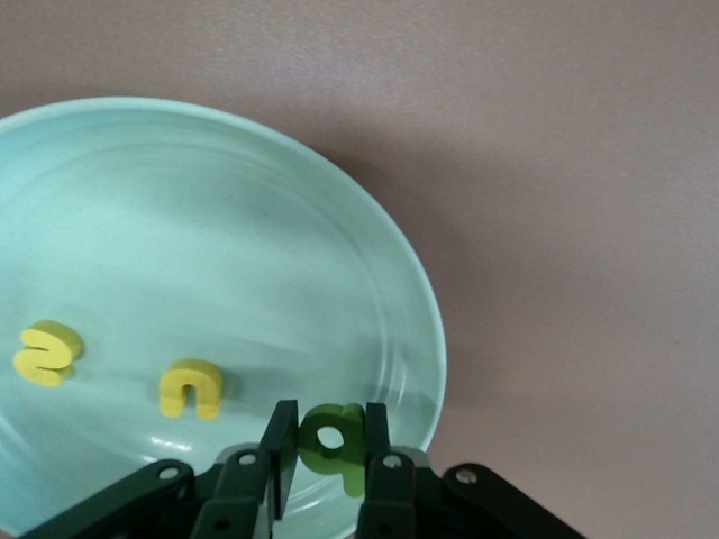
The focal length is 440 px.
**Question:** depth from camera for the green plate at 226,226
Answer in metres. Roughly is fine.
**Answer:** 0.16

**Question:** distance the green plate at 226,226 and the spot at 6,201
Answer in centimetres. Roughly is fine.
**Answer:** 7

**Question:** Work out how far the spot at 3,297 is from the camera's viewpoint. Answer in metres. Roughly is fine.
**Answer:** 0.16

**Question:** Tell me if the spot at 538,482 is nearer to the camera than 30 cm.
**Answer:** Yes

